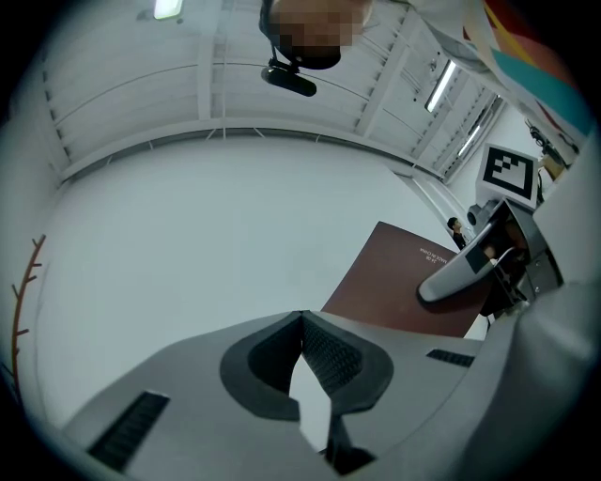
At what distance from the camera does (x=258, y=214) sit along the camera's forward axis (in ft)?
2.124

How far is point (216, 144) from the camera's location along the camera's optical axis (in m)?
0.989

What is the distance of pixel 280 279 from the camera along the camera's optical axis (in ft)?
1.646

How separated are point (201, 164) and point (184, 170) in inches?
4.72

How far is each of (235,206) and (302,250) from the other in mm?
390

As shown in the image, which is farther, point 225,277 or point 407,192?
point 407,192

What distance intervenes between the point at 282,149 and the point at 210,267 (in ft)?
3.755

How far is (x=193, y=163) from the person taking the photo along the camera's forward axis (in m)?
0.772

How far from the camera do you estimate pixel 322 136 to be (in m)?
1.543

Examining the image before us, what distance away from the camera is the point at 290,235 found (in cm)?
62.4

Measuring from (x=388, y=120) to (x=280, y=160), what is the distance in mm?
2069

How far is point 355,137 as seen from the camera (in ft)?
5.104

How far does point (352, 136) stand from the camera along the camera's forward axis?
1536mm

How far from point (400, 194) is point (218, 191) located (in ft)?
5.154

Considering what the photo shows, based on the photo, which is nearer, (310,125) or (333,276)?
(333,276)

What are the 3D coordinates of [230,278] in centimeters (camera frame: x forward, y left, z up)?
(45.8, 24.4, -13.1)

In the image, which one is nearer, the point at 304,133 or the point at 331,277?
the point at 331,277

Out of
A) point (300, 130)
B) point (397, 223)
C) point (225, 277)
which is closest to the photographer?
point (225, 277)

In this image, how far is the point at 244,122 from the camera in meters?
1.036

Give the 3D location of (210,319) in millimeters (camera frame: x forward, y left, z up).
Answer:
(367, 280, -248)

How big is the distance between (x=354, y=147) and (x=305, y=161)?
47.98 inches

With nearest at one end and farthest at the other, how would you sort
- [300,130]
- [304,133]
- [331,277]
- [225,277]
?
[225,277] → [331,277] → [300,130] → [304,133]

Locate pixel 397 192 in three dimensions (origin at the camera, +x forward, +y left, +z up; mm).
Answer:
(1249, -1000, 504)
